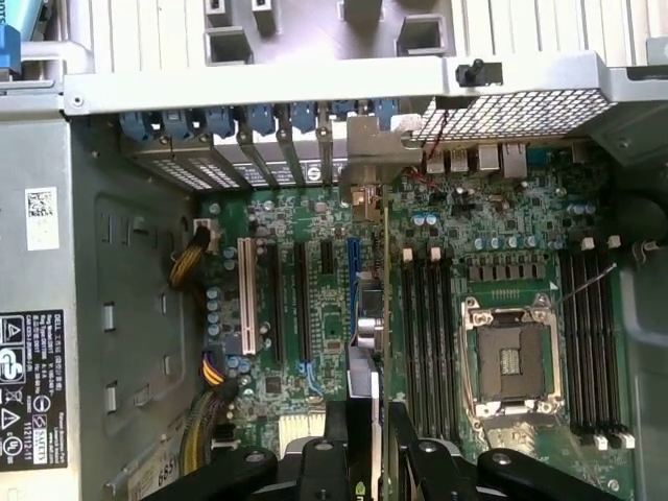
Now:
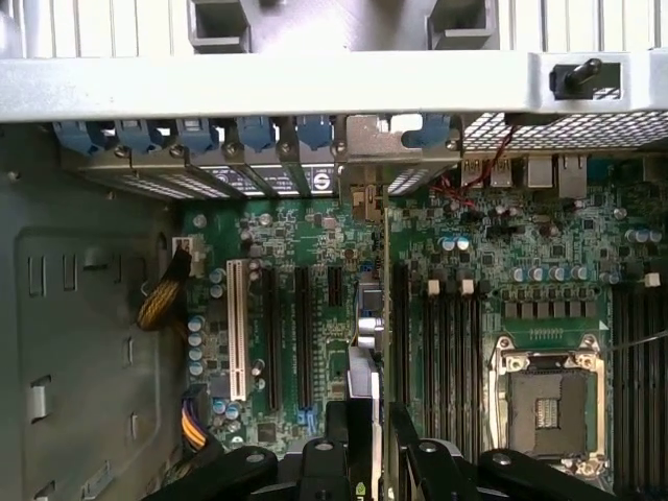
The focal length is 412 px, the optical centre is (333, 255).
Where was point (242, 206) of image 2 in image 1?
[249, 195]
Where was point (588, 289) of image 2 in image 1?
[538, 255]
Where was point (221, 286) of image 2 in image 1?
[233, 261]
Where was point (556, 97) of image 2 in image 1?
[460, 85]
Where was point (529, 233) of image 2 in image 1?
[487, 210]
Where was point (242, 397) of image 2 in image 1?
[252, 351]
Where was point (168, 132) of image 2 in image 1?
[198, 124]
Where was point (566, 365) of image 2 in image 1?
[523, 320]
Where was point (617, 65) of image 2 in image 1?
[499, 63]
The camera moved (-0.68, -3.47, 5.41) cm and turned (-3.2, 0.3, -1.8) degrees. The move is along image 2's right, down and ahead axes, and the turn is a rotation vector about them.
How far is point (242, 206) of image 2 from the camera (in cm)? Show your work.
Same point in image 1: (249, 195)
Lens distortion: small
Corrected for the turn = (249, 195) rotated by (3.2, -0.3, 1.8) degrees = (248, 169)
Parallax in y = 169 - 206 = -37 px
Pixels from centre = 169 - 255 = -86 px
Depth = (focal length * move down - pixels from centre * move ahead) / parallax = (412 * (-3.47) - (-86) * 5.41) / (-37) = (-1429.64 - (-465.26)) / (-37) = -964.38 / (-37) = 26.1 cm
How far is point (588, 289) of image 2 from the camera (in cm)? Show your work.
Same point in image 1: (538, 255)
Lens distortion: small
Corrected for the turn = (538, 255) rotated by (3.2, -0.3, 1.8) degrees = (536, 238)
Parallax in x = 536 - 588 = -52 px
Pixels from centre = 536 - 333 = 203 px
Depth = (focal length * move right - pixels from centre * move ahead) / parallax = (412 * (-0.68) - 203 * 5.41) / (-52) = (-280.16 - 1098.23) / (-52) = -1378.39 / (-52) = 26.5 cm
